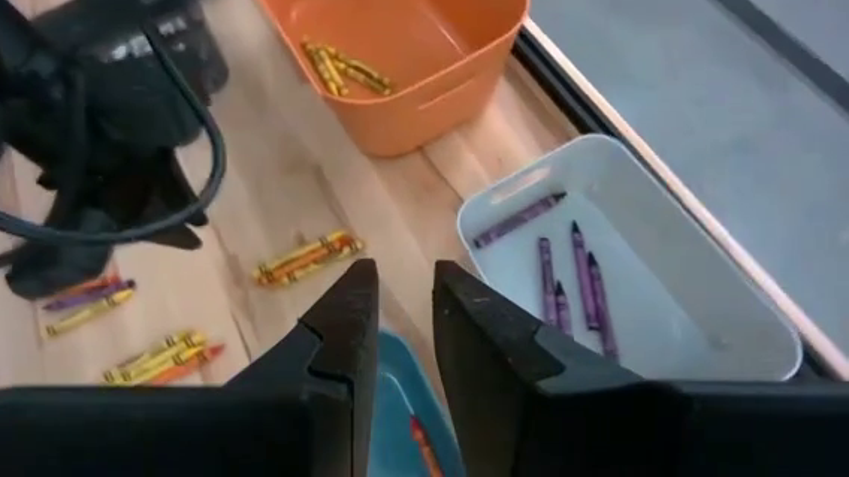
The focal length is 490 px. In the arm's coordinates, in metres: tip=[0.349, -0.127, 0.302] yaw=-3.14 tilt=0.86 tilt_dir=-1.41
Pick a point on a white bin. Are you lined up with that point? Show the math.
White bin: pixel (701, 329)
Going straight down, the gripper lands at: (453, 409)
Gap right in the image: about 0.189 m
Gap up in the image: about 0.053 m
Image right, in the arm's axes = (cos(yaw), sin(yaw)) = (cos(-3.14), sin(-3.14)) = (-1.000, -0.002)
Image up, in the arm's axes = (-sin(yaw), cos(yaw)) = (0.002, -1.000)
Move = gap right * image right + gap up * image up = 0.189 * (-1.000, -0.002) + 0.053 * (0.002, -1.000) = (-0.189, -0.053) m
New position = tip + move = (0.349, -0.127) + (-0.189, -0.053) = (0.160, -0.180) m
Length of the move = sqrt((-0.189)^2 + (-0.053)^2) = 0.196 m
Lined up (within 0.02 m)? 0.196 >= 0.02, so no
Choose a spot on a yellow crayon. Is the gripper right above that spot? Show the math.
Yellow crayon: pixel (103, 305)
Going straight down, the gripper lands at: (453, 409)
Gap right in the image: about -0.314 m
Gap up in the image: about 0.090 m
Image right, in the arm's axes = (cos(yaw), sin(yaw)) = (cos(-3.14), sin(-3.14)) = (-1.000, -0.002)
Image up, in the arm's axes = (-sin(yaw), cos(yaw)) = (0.002, -1.000)
Move = gap right * image right + gap up * image up = -0.314 * (-1.000, -0.002) + 0.090 * (0.002, -1.000) = (0.314, -0.089) m
New position = tip + move = (0.349, -0.127) + (0.314, -0.089) = (0.663, -0.216) m
Length of the move = sqrt(0.314^2 + (-0.089)^2) = 0.326 m
Lined up (within 0.02 m)? 0.326 >= 0.02, so no
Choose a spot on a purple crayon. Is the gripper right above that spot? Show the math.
Purple crayon: pixel (538, 208)
Going straight down, the gripper lands at: (453, 409)
Gap right in the image: about 0.085 m
Gap up in the image: about 0.158 m
Image right, in the arm's axes = (cos(yaw), sin(yaw)) = (cos(-3.14), sin(-3.14)) = (-1.000, -0.002)
Image up, in the arm's axes = (-sin(yaw), cos(yaw)) = (0.002, -1.000)
Move = gap right * image right + gap up * image up = 0.085 * (-1.000, -0.002) + 0.158 * (0.002, -1.000) = (-0.085, -0.158) m
New position = tip + move = (0.349, -0.127) + (-0.085, -0.158) = (0.264, -0.285) m
Length of the move = sqrt((-0.085)^2 + (-0.158)^2) = 0.179 m
Lined up (within 0.02 m)? 0.179 >= 0.02, so no
